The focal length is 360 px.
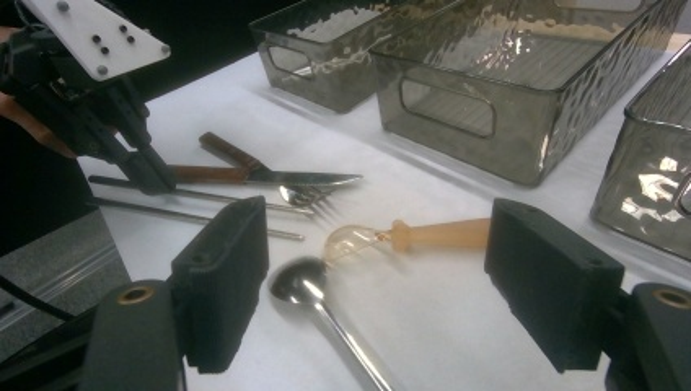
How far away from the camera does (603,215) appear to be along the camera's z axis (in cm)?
21.2

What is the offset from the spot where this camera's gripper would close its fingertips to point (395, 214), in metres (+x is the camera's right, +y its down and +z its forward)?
(0.028, 0.007, 0.146)

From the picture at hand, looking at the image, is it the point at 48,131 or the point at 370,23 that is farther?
the point at 370,23

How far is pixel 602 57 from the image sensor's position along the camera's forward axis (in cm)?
22.3

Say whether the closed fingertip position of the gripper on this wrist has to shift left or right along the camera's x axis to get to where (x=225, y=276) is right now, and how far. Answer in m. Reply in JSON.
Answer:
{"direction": "left", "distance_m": 0.032}

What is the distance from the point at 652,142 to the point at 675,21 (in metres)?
0.251

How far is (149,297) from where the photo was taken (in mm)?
63

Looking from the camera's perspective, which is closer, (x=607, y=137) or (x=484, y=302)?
(x=484, y=302)

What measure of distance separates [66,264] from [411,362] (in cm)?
149.1

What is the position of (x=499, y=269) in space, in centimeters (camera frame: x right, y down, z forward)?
(4.3, 2.1, 9.9)

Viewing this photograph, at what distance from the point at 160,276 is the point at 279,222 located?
94mm

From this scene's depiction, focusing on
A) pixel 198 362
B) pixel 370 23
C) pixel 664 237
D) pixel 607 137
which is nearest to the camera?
pixel 198 362

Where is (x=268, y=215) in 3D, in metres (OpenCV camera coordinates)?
(-0.061, 0.016, 0.283)

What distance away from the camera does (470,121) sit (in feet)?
1.014

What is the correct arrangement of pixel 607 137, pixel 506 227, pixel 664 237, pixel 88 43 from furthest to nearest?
pixel 607 137, pixel 88 43, pixel 664 237, pixel 506 227

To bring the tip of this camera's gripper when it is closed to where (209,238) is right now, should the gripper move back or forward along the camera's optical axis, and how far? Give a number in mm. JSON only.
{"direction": "back", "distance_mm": 38}

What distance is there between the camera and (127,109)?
0.921 ft

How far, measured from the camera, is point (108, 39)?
0.222m

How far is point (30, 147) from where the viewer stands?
3.780 ft

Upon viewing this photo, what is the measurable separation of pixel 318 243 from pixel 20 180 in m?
1.417

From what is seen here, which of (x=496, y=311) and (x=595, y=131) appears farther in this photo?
(x=595, y=131)

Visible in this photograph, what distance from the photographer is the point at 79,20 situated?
8.24 inches

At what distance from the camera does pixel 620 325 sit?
67 mm

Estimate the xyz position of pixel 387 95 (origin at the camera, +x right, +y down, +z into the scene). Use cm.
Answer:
(3.6, -8.7, 30.5)

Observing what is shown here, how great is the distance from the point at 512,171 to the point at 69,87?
31.4 centimetres

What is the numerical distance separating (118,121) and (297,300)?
0.683 ft

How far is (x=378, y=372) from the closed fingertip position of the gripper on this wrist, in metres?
0.109
